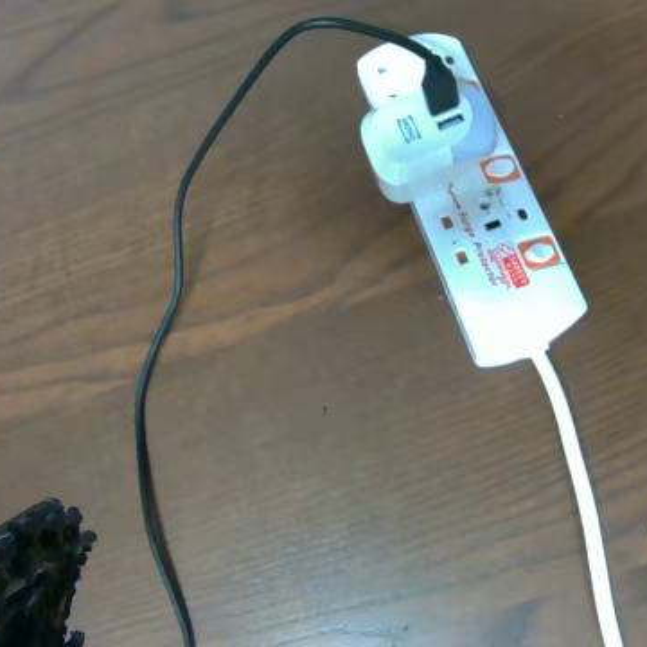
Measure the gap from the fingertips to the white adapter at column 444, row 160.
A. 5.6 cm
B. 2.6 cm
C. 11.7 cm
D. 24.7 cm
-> D
